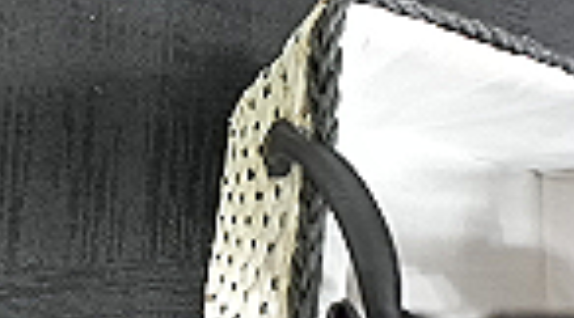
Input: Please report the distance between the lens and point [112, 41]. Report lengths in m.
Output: Point [112, 41] sits about 0.347 meters away.
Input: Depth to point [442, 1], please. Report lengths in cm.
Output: I'd say 52.3 centimeters.
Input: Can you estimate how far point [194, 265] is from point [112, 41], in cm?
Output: Best guess: 24.0 centimeters.
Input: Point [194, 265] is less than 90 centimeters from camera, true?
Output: yep
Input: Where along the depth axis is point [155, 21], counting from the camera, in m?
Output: Around 0.363 meters.
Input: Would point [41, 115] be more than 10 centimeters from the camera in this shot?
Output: yep
